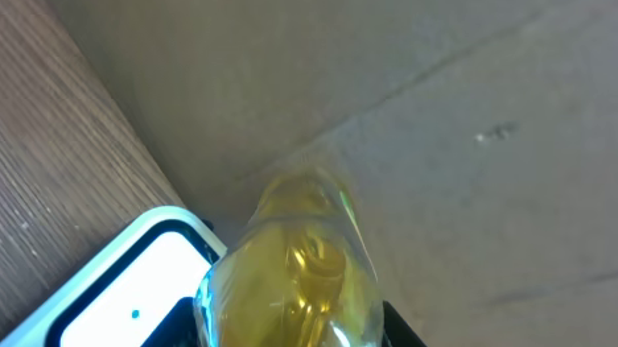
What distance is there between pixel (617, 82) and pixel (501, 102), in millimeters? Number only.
49
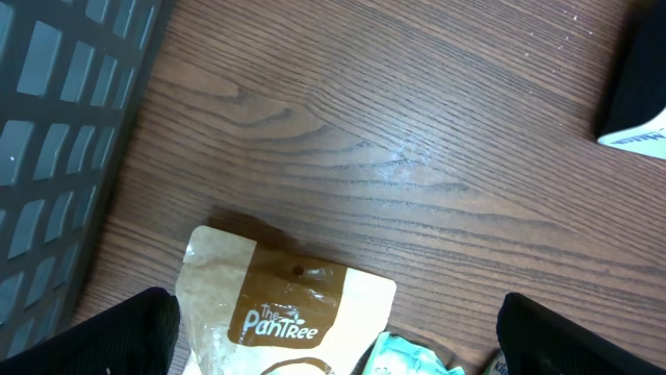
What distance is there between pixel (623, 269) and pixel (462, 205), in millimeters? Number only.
150
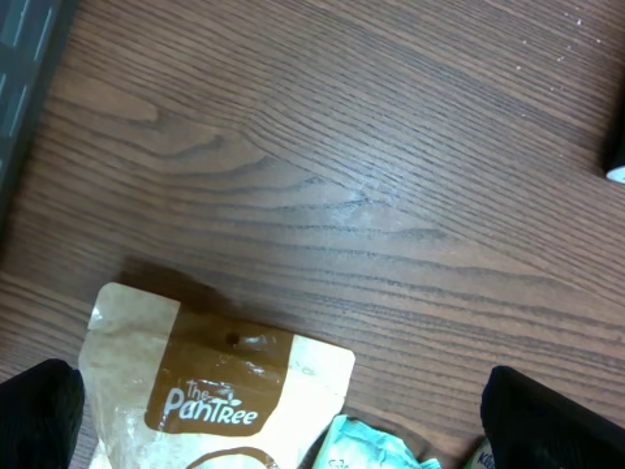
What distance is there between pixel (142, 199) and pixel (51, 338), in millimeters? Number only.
100
